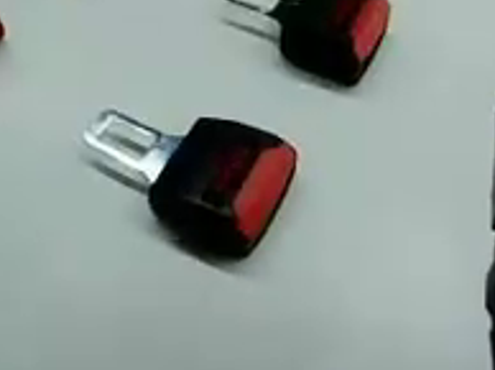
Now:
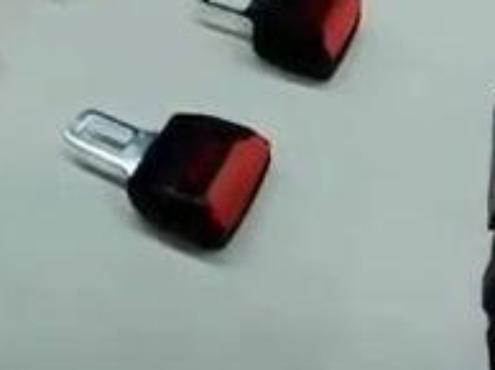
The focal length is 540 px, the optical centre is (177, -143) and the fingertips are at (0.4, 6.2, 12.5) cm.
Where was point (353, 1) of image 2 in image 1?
[382, 5]
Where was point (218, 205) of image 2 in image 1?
[243, 216]
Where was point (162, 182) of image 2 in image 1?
[186, 190]
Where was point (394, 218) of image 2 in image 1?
[416, 227]
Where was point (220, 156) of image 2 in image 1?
[247, 165]
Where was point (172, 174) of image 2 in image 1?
[197, 183]
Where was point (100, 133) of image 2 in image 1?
[121, 136]
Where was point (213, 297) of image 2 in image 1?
[228, 306]
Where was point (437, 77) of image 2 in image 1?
[460, 84]
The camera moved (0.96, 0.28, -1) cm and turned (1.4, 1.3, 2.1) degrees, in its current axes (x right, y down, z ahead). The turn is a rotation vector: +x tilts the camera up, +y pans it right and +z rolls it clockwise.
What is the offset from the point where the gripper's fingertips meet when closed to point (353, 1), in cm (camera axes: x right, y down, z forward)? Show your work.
In image 1: (382, 5)
Lens distortion: too large to triangulate
Depth by eye ≈ 26.8 cm
Right of the camera ≈ 9.3 cm
Down from the camera ≈ 7.6 cm
From the fingertips = (right, down, depth) - fingertips = (9.3, 7.6, 26.8) - (0.4, 6.2, 12.5) = (8.9, 1.4, 14.3) cm
Would the fingertips close on that exact spot? no
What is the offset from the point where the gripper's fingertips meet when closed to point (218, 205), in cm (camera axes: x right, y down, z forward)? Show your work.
In image 1: (243, 216)
Lens distortion: too large to triangulate
Depth by eye ≈ 17.3 cm
Right of the camera ≈ 1.5 cm
Down from the camera ≈ 13.2 cm
From the fingertips = (right, down, depth) - fingertips = (1.5, 13.2, 17.3) - (0.4, 6.2, 12.5) = (1.1, 7.0, 4.8) cm
Would the fingertips close on that exact spot? no
